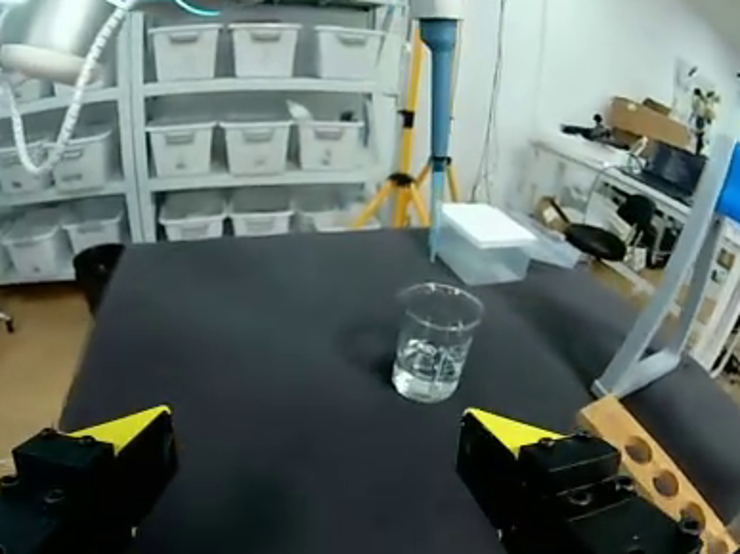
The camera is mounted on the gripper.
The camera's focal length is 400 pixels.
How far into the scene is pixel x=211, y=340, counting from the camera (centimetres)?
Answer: About 36.1 centimetres.
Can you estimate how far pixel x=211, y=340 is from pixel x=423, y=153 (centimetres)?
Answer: The distance is about 216.7 centimetres.
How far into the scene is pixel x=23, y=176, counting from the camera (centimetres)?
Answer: Its depth is about 123.2 centimetres.
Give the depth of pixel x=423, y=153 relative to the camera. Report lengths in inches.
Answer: Maybe 91.4 inches.
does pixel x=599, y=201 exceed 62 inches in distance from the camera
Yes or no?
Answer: Yes.
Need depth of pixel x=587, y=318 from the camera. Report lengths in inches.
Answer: It's about 18.4 inches away.
